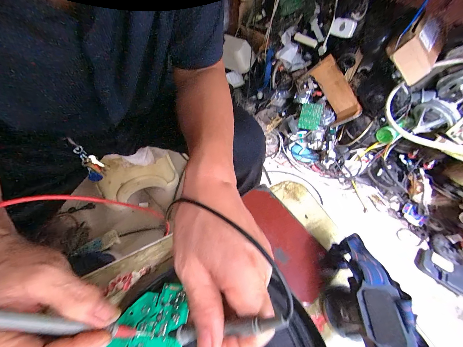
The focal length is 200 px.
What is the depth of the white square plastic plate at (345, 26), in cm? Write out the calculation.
Endpoints: (331, 24), (354, 31)
True size: about 9.6 cm
Size in the image = sqrt((354 - 331)^2 + (31 - 24)^2) = 24 px
Depth = focal length * true size / size in the image = 200 * 9.6 / 24 = 80.0 cm
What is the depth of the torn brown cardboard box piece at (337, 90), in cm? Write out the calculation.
Endpoints: (318, 61), (349, 121)
True size: about 31.3 cm
Size in the image = sqrt((349 - 318)^2 + (121 - 61)^2) = 68 px
Depth = focal length * true size / size in the image = 200 * 31.3 / 68 = 92.1 cm
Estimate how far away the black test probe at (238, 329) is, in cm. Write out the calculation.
Endpoints: (174, 336), (285, 319)
True size: about 8.2 cm
Size in the image = sqrt((285 - 174)^2 + (336 - 319)^2) = 112 px
Depth = focal length * true size / size in the image = 200 * 8.2 / 112 = 14.6 cm
